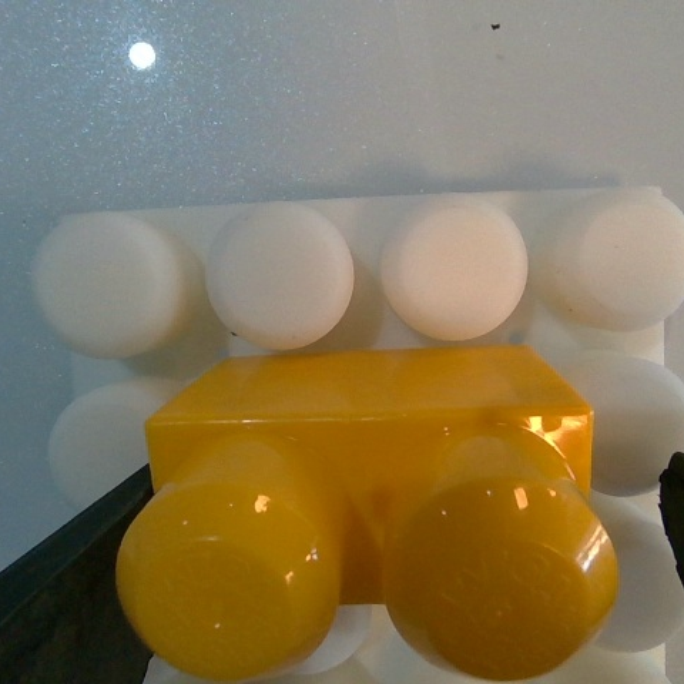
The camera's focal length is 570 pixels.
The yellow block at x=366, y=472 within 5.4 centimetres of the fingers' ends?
yep
